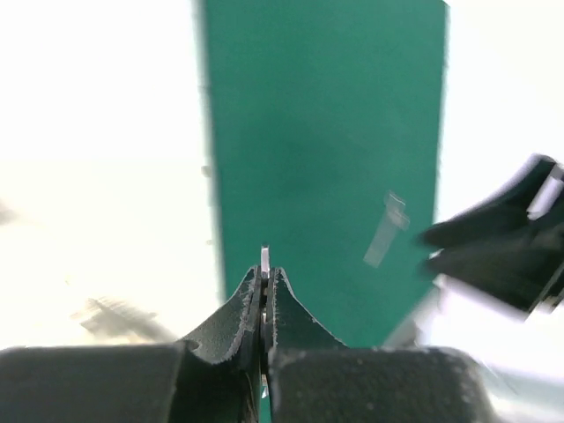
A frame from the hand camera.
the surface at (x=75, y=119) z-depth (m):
0.196
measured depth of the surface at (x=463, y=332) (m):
0.877
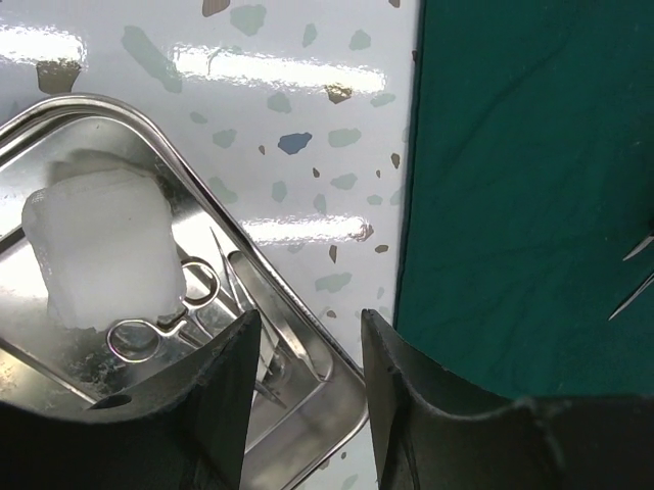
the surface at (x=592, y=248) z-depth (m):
0.370
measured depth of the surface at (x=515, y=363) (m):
0.381
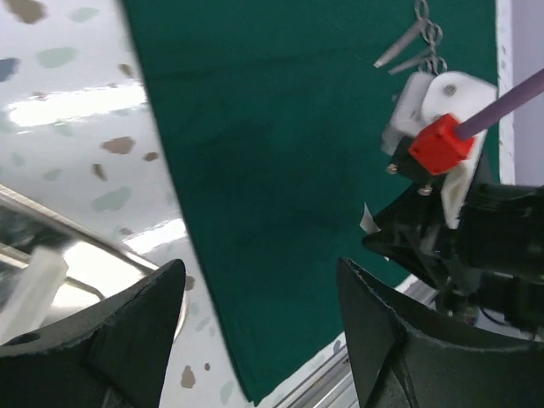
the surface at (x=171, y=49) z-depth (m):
0.245
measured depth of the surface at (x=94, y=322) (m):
0.082
